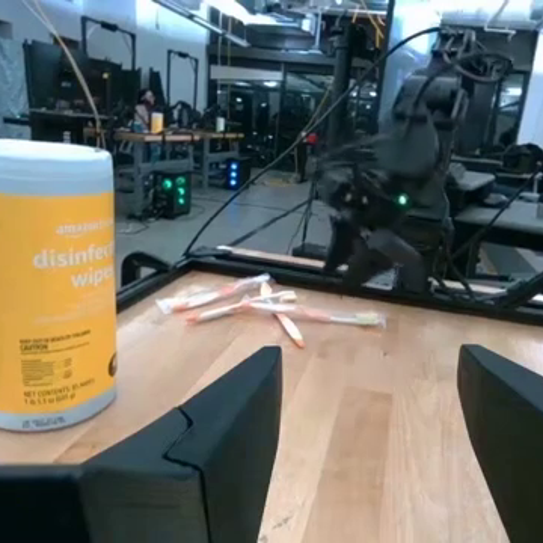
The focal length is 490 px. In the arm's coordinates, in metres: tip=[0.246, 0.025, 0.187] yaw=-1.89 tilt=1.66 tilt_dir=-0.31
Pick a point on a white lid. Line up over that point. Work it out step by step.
White lid: at (5, 159)
Going straight down, the gripper lands: below the picture
Offset right in the picture ~ -0.219 m
Offset up in the picture ~ 0.223 m
Picture right, in the arm's axes = (cos(yaw), sin(yaw)) = (cos(-1.89), sin(-1.89)) = (-0.314, -0.949)
Picture up, in the arm's axes = (-sin(yaw), cos(yaw)) = (0.949, -0.314)
Move = offset right * picture right + offset up * picture up = -0.219 * (-0.314, -0.949) + 0.223 * (0.949, -0.314) = (0.280, 0.138) m
Target = tip + move = (0.246, 0.025) + (0.280, 0.138) = (0.526, 0.163) m
Distance to move = sqrt(0.280**2 + 0.138**2) = 0.312 m
Lined up to begin with (within 0.02 m)? 0.312 >= 0.02, so no
